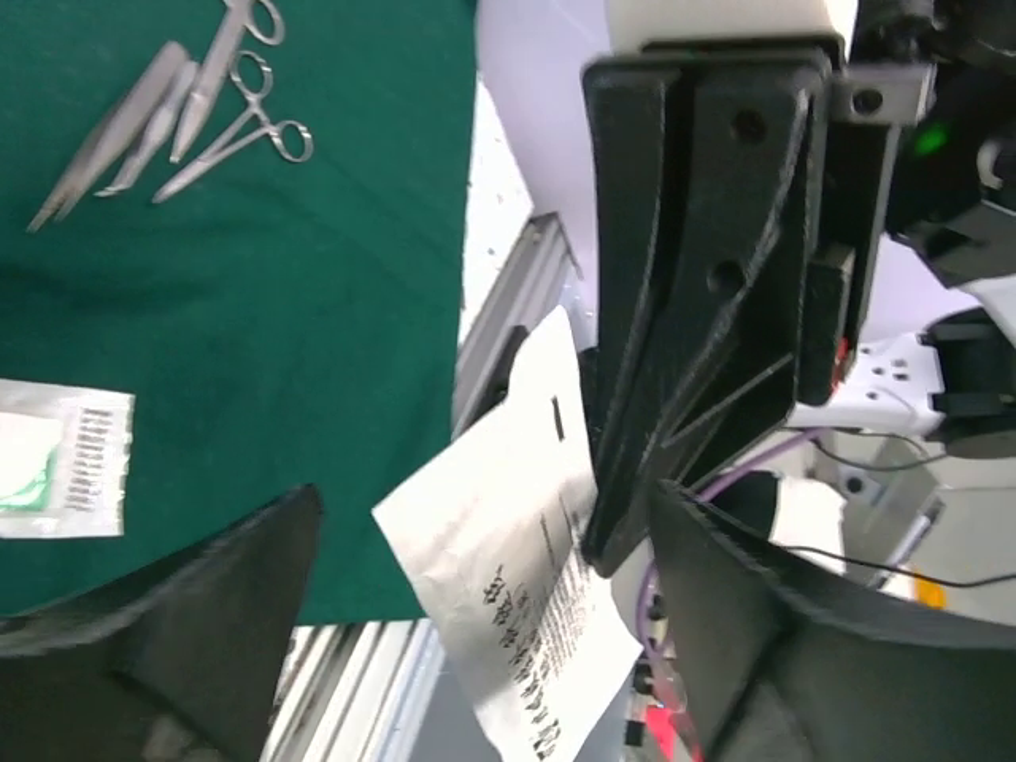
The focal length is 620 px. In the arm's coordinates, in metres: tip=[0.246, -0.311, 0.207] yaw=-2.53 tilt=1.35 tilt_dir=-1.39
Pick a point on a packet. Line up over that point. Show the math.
Packet: at (65, 435)
Where the gripper would land: (484, 488)
Error right in the picture ~ -0.001 m
Error up in the picture ~ 0.028 m
Picture right, in the arm's axes = (cos(yaw), sin(yaw)) = (cos(-2.53), sin(-2.53)) = (-0.819, -0.574)
Picture up, in the arm's axes = (-sin(yaw), cos(yaw)) = (0.574, -0.819)
Move = error right * picture right + error up * picture up = -0.001 * (-0.819, -0.574) + 0.028 * (0.574, -0.819) = (0.017, -0.022) m
Goal = tip + move = (0.246, -0.311) + (0.017, -0.022) = (0.263, -0.333) m
Length of the move = sqrt(0.017**2 + (-0.022)**2) = 0.028 m
Lined up before the move (within 0.02 m)? 0.028 >= 0.02, so no
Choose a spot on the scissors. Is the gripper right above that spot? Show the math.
Scissors: at (219, 150)
Where the gripper would land: (484, 488)
Error right in the picture ~ 0.048 m, ignoring height (the point only appears left of the landing spot because of the viewpoint)
Error up in the picture ~ 0.189 m
Picture right, in the arm's axes = (cos(yaw), sin(yaw)) = (cos(-2.53), sin(-2.53)) = (-0.819, -0.574)
Picture up, in the arm's axes = (-sin(yaw), cos(yaw)) = (0.574, -0.819)
Move = error right * picture right + error up * picture up = 0.048 * (-0.819, -0.574) + 0.189 * (0.574, -0.819) = (0.069, -0.182) m
Goal = tip + move = (0.246, -0.311) + (0.069, -0.182) = (0.315, -0.493) m
Length of the move = sqrt(0.069**2 + (-0.182)**2) = 0.195 m
Lined up (within 0.02 m)? 0.195 >= 0.02, so no
